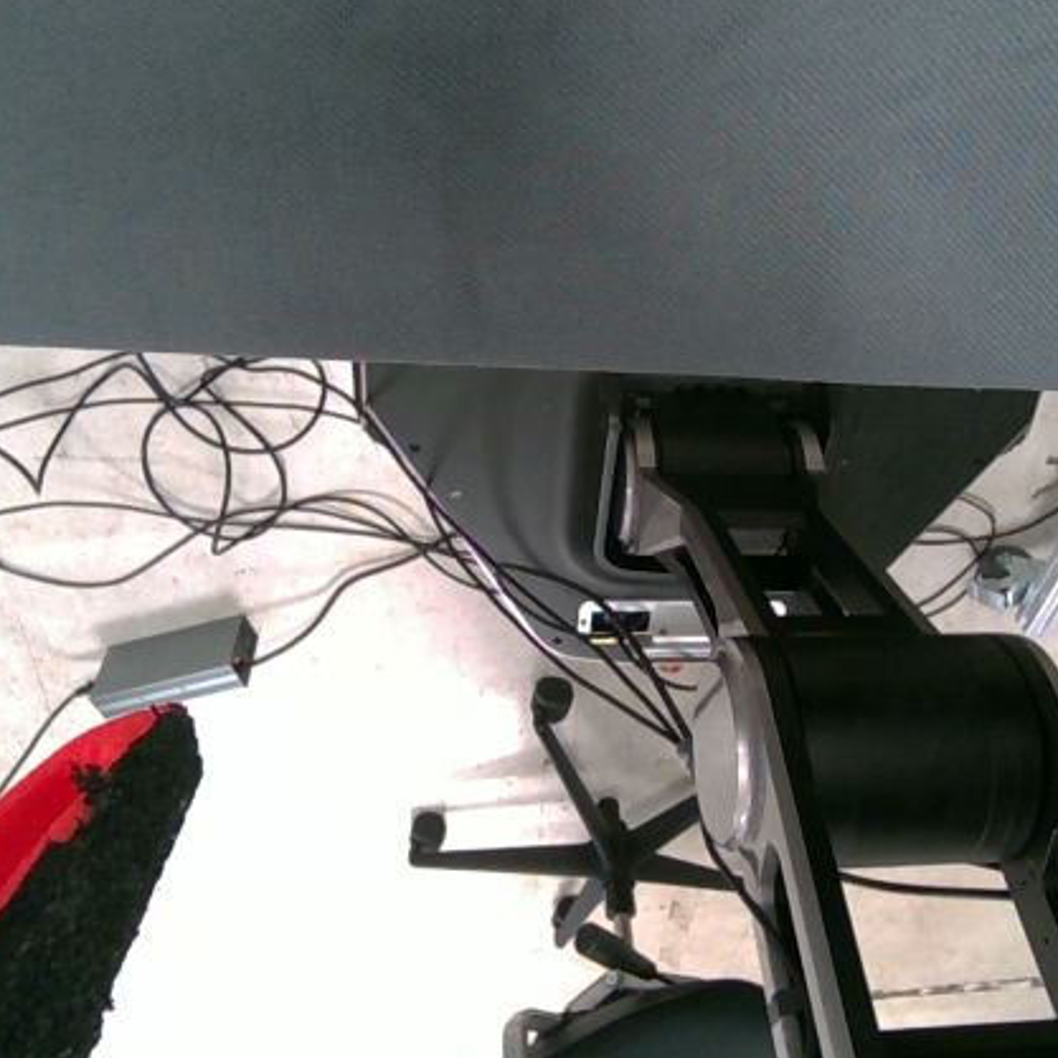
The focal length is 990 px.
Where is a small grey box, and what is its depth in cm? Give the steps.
Location: (199, 660)
Opposite edges: (94, 685), (254, 647)
Span in pixels = √((254 − 94)² + (685 − 647)²) = 164 px
Actual span ≈ 22.2 cm
Distance = focal length × actual span ÷ span in pixels = 990 × 22.2 ÷ 164 = 134.0 cm
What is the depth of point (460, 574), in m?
1.358
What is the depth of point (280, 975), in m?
1.915
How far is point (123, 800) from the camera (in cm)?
8.1
